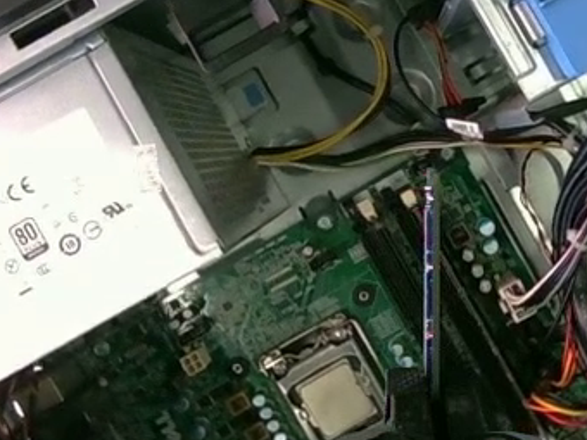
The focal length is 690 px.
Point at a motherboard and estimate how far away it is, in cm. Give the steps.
Position in the image: (275, 349)
Opposite edges: (54, 372), (497, 291)
Apparent size = √((497 - 54)² + (372 - 291)²) = 450 px
Actual size ≈ 22.3 cm
Distance from the camera = focal length × actual size / apparent size = 690 × 22.3 / 450 = 34.2 cm
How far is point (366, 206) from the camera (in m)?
0.339
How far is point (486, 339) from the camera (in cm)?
34.3
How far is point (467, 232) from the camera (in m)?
0.348
